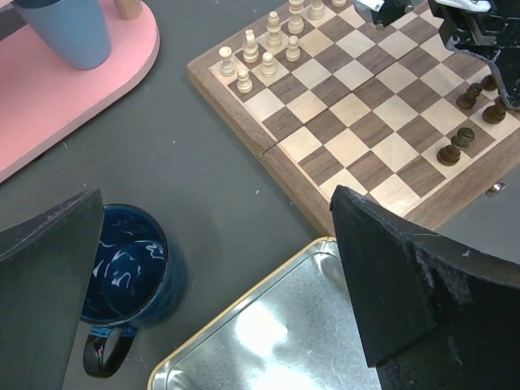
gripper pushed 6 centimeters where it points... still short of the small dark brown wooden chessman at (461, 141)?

Yes

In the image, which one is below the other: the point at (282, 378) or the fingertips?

The point at (282, 378)

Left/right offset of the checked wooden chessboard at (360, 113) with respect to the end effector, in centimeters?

14.0 centimeters to the right

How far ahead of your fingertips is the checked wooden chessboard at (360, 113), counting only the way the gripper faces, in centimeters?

Approximately 19.1 centimeters

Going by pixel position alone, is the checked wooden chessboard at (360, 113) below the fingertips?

No

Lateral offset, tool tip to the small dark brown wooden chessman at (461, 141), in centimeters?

19.6 centimeters to the right

